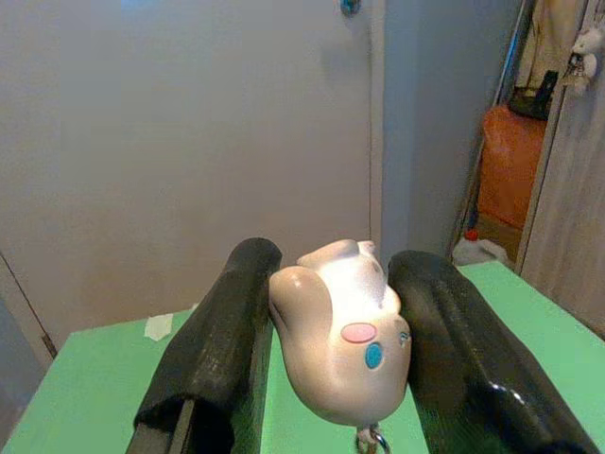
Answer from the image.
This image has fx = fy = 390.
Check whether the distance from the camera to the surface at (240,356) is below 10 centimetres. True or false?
true
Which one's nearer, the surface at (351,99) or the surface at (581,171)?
surface at (581,171)
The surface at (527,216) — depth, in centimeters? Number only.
87.0
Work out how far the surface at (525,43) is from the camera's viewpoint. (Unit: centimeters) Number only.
95.0
